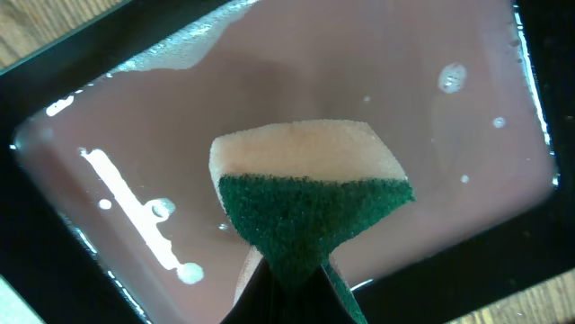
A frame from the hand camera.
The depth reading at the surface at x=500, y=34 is 0.142 m.
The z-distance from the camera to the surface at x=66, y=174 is 0.150 m.
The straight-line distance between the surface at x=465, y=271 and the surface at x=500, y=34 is 0.123 m.
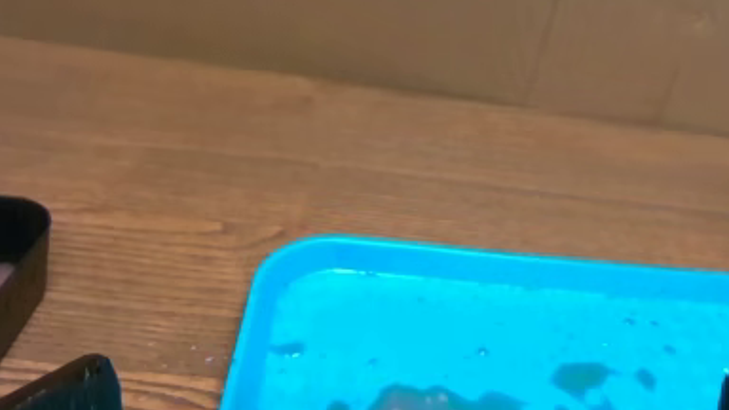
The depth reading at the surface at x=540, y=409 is 0.300 m.
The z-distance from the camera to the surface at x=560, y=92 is 0.600 m.
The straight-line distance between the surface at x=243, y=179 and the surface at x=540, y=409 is 0.254 m.
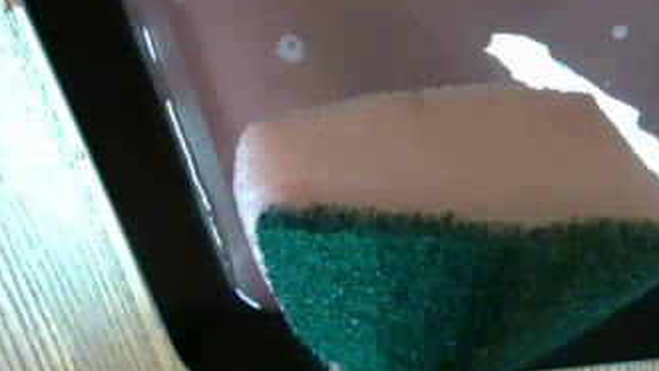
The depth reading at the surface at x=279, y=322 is 0.248 m.
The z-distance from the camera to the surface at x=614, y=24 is 0.182 m.
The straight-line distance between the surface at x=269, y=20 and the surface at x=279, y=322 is 0.112 m.
